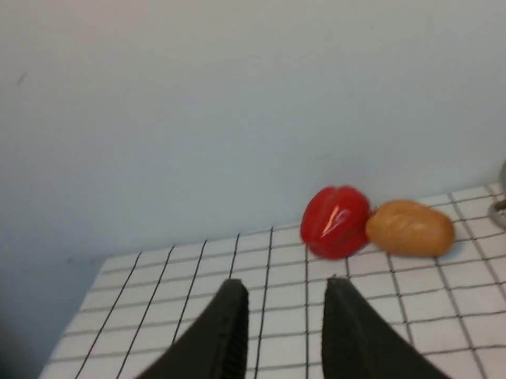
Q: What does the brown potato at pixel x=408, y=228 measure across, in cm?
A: approximately 5.8 centimetres
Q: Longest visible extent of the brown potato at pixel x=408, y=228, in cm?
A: approximately 9.0 centimetres
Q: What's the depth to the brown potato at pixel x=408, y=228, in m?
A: approximately 0.495 metres
